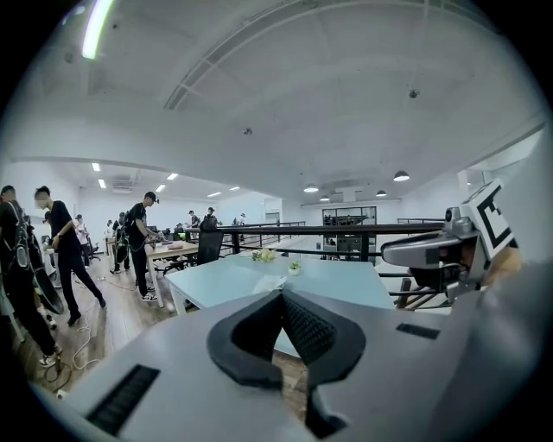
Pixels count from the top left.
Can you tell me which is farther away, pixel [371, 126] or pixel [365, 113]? pixel [371, 126]
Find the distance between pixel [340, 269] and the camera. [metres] 0.77
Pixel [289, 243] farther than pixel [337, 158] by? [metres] 1.83
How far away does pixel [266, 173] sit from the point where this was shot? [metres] 4.29
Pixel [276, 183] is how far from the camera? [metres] 4.87
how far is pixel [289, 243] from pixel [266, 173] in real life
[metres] 3.29
